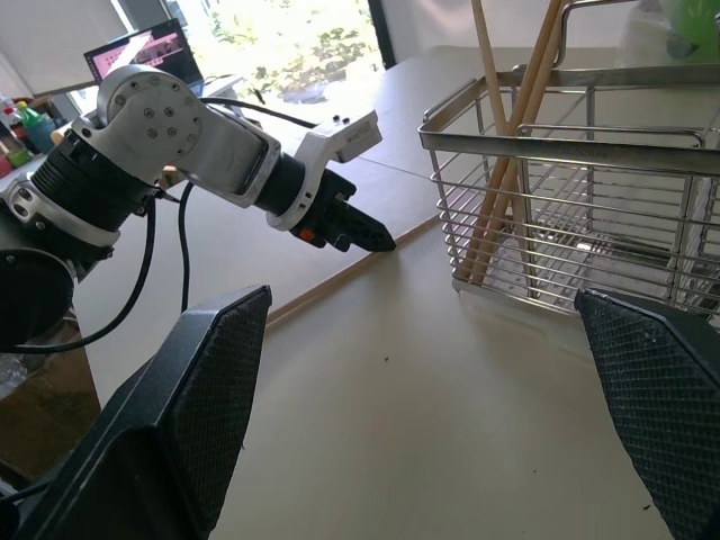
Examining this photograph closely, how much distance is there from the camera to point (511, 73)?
285mm

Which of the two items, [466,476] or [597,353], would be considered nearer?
[597,353]

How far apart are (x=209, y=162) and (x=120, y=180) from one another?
0.057m

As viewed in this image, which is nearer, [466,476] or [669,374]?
[669,374]

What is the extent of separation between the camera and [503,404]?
0.877 ft

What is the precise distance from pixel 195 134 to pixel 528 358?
26.1 cm

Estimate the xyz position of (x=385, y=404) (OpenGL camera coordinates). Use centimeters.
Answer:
(2.0, -8.9, -29.2)

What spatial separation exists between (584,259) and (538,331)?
2.68 inches

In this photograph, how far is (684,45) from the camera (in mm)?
440

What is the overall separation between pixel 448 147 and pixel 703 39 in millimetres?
378

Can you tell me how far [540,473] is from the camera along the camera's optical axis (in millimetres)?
229

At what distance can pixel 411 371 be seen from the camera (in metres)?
0.307

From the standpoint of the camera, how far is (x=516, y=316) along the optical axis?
1.034 feet

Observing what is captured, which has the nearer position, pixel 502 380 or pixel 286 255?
pixel 502 380

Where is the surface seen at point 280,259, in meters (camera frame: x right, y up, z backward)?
(-0.076, 0.010, -0.461)

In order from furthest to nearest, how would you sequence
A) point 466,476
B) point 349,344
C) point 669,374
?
point 349,344
point 466,476
point 669,374

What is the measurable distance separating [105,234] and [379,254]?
0.747 ft

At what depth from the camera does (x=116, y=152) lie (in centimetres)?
26.7

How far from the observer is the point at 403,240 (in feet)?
1.395

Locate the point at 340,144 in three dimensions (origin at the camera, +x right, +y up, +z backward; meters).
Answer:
(-0.011, 0.100, -0.356)

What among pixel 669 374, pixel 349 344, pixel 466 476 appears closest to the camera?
pixel 669 374

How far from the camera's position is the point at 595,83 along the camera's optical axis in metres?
0.253

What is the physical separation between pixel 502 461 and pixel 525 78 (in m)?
0.227
